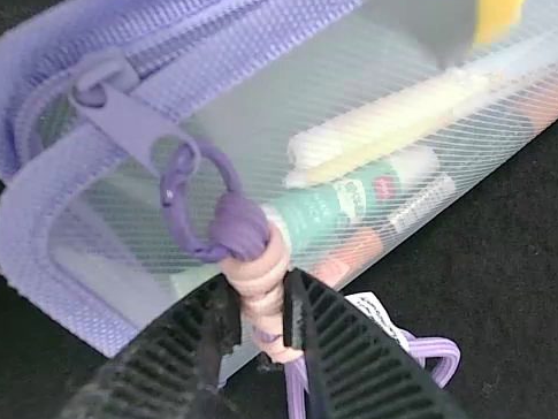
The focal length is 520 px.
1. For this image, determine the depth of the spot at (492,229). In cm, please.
23.6 centimeters
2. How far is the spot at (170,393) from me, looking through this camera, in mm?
97 millimeters
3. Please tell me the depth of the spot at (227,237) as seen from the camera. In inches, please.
4.8 inches
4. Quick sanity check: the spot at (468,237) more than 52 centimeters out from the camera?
no
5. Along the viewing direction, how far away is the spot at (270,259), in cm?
12.8 centimeters
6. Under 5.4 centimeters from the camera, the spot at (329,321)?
no
